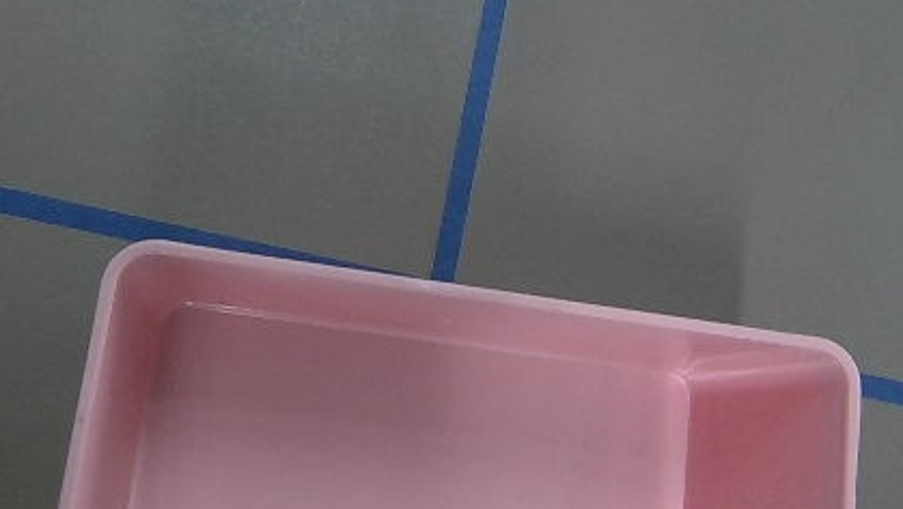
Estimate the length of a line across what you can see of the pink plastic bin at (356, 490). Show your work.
Physical size ≈ 24.6 cm
Edges: (67, 476), (853, 504)
Size in pixels = √((853 - 67)² + (504 - 476)²) = 786 px
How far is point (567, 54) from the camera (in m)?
0.443
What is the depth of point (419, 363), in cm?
40.6
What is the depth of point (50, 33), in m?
0.410
